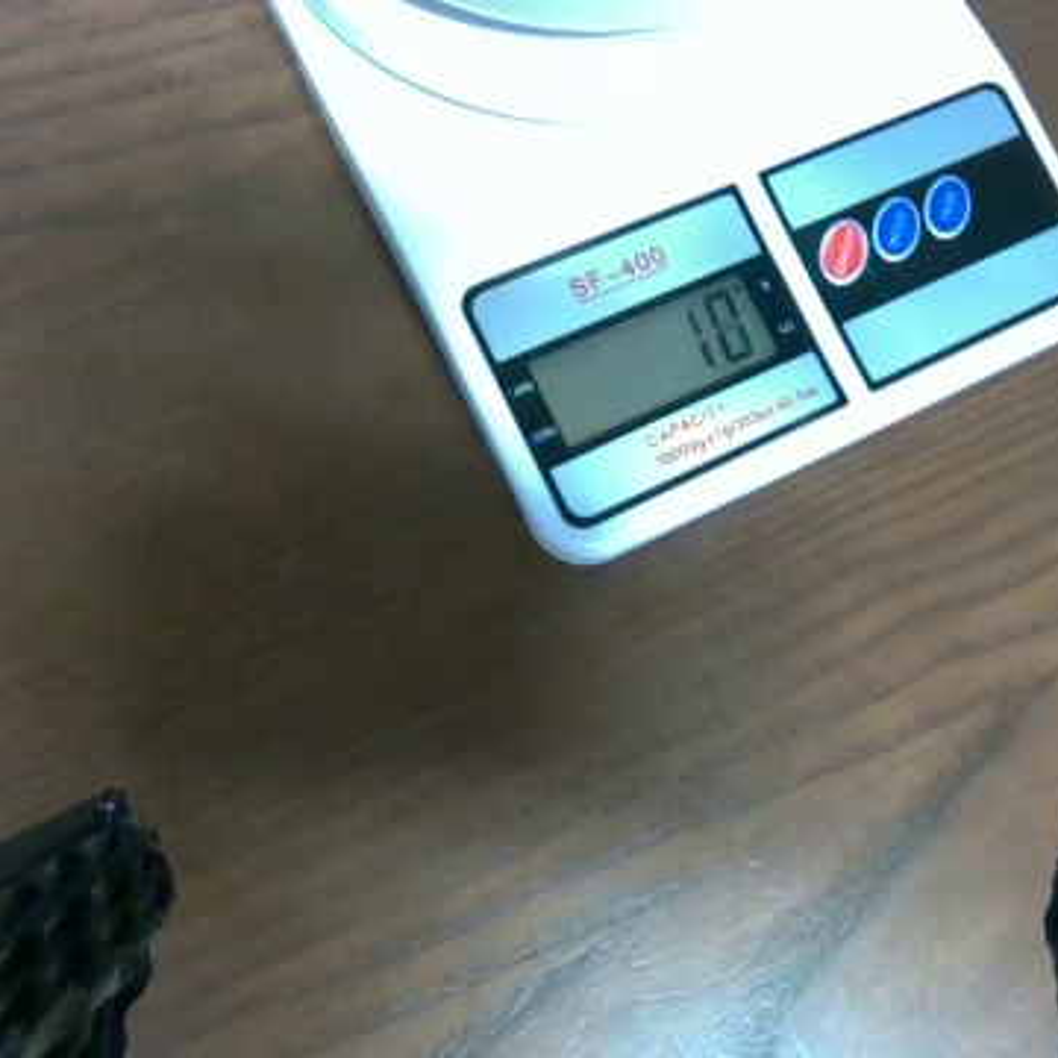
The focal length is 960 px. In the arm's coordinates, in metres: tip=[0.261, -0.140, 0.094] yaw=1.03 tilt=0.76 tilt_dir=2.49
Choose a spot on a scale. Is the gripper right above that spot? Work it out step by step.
Scale: at (736, 221)
Where the gripper would land: (556, 847)
Offset right in the picture ~ 0.034 m
Offset up in the picture ~ 0.131 m
Picture right, in the arm's axes = (cos(yaw), sin(yaw)) = (cos(1.03), sin(1.03)) = (0.515, 0.857)
Picture up, in the arm's axes = (-sin(yaw), cos(yaw)) = (-0.857, 0.515)
Move = offset right * picture right + offset up * picture up = 0.034 * (0.515, 0.857) + 0.131 * (-0.857, 0.515) = (-0.095, 0.097) m
Target = tip + move = (0.261, -0.140) + (-0.095, 0.097) = (0.166, -0.043) m
Length of the move = sqrt((-0.095)**2 + 0.097**2) = 0.136 m
Lined up (within 0.02 m)? 0.136 >= 0.02, so no
